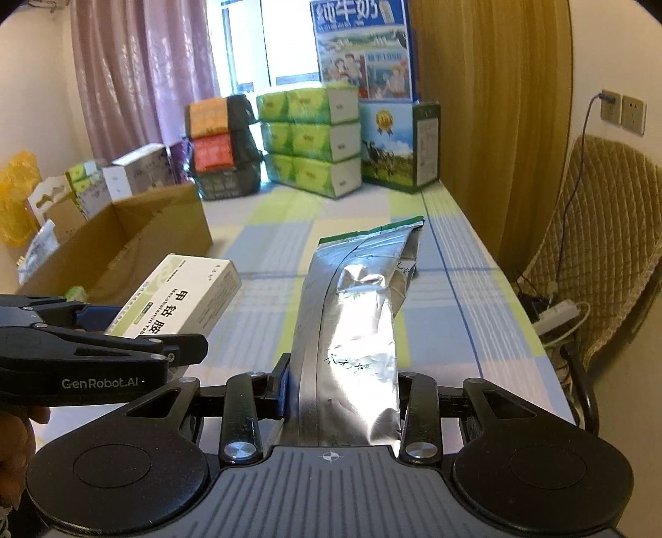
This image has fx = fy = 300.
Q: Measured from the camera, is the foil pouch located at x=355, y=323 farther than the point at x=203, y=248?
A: No.
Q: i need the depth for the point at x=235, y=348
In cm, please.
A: 35.2 centimeters.
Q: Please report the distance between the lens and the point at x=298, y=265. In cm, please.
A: 47.9 centimeters.
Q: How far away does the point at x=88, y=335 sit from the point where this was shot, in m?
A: 0.110 meters.
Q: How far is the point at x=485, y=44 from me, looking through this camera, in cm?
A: 53.8 centimeters.
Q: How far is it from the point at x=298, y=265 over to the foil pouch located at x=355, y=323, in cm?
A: 37.9 centimeters.
